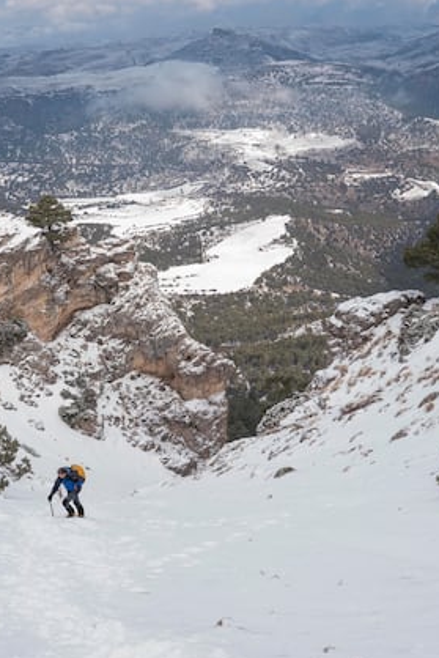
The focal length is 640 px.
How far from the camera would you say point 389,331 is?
32924mm

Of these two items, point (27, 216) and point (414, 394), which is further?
point (27, 216)

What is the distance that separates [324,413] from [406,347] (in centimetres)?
467

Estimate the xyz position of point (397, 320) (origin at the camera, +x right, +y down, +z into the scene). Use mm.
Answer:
(9386, -468, 33802)

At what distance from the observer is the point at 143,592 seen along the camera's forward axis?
389 inches

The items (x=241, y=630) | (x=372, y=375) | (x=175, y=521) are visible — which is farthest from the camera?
(x=372, y=375)

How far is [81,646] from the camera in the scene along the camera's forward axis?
7212 millimetres

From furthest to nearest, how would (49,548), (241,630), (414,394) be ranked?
1. (414,394)
2. (49,548)
3. (241,630)

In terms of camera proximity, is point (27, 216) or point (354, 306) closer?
point (354, 306)

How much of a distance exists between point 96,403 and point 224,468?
57.5 feet

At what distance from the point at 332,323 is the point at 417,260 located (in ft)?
20.5

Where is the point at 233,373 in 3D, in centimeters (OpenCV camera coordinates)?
(116, 359, 5265)

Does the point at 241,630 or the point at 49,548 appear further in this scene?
the point at 49,548

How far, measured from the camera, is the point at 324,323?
40176 mm

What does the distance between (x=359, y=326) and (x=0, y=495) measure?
77.6ft

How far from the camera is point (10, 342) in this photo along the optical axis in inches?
1674

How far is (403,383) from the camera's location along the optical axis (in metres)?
24.5

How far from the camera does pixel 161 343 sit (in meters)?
49.2

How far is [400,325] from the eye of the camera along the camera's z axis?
107 ft

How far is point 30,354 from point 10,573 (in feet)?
114

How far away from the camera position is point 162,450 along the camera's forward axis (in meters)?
45.2

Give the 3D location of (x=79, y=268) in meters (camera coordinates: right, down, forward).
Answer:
(-10.43, -4.54, 47.92)

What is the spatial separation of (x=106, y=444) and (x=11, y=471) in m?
21.4
